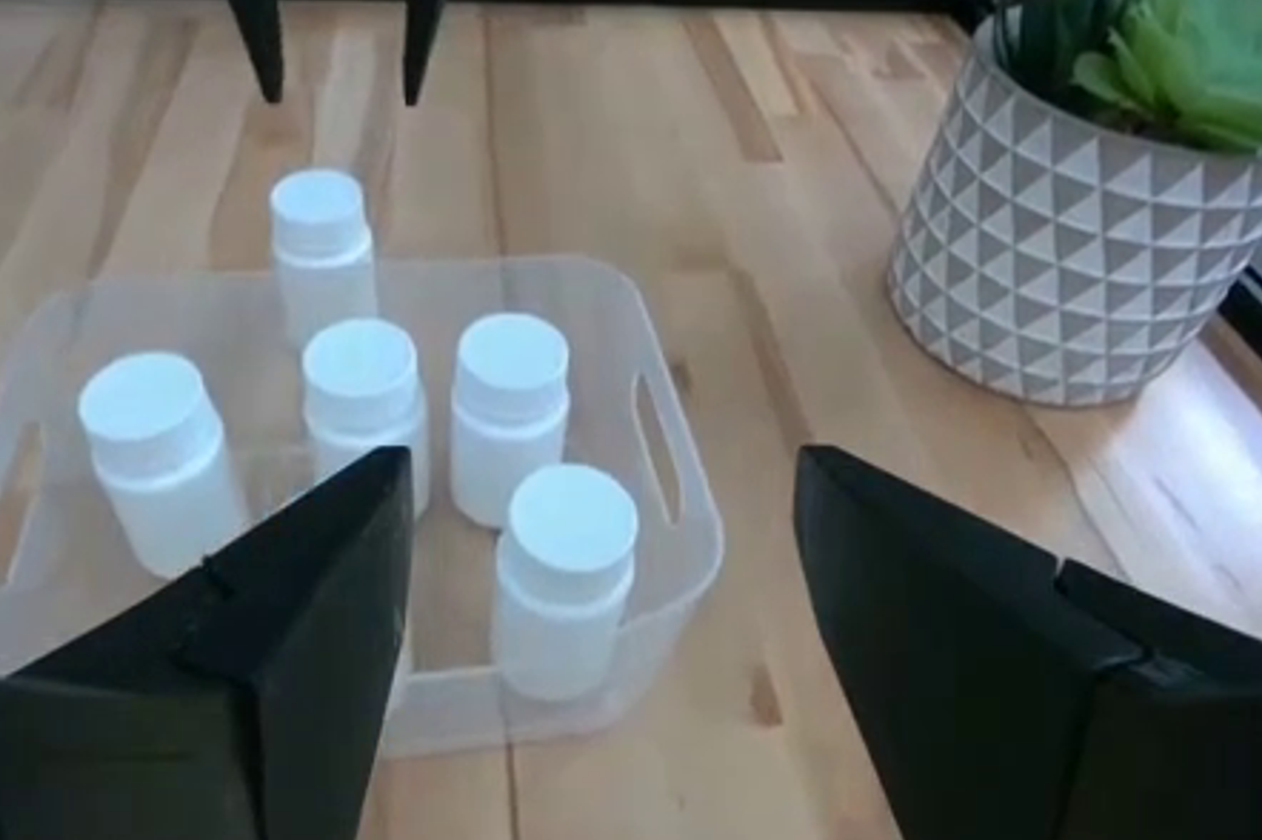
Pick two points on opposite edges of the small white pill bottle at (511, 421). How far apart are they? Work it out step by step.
Actual span: about 3.7 cm
Edge pixels: (453, 418), (567, 424)
Span in pixels = sqrt((567 - 453)^2 + (424 - 418)^2) = 114 px
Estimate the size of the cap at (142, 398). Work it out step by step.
Actual span: about 3.8 cm
Edge pixels: (128, 355), (167, 471)
Span in pixels = sqrt((167 - 128)^2 + (471 - 355)^2) = 122 px
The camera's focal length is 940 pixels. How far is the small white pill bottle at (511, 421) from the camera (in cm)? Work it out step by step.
Distance = focal length * actual span / span in pixels = 940 * 3.7 / 114 = 30.5 cm
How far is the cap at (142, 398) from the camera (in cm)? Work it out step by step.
Distance = focal length * actual span / span in pixels = 940 * 3.8 / 122 = 29.3 cm
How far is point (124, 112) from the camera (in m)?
0.526
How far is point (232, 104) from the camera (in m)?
0.543
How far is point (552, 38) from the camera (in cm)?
62.5
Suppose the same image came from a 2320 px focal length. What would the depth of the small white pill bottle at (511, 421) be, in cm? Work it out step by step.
Distance = focal length * actual span / span in pixels = 2320 * 3.7 / 114 = 75.3 cm
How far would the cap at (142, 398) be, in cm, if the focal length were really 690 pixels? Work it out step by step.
Distance = focal length * actual span / span in pixels = 690 * 3.8 / 122 = 21.5 cm
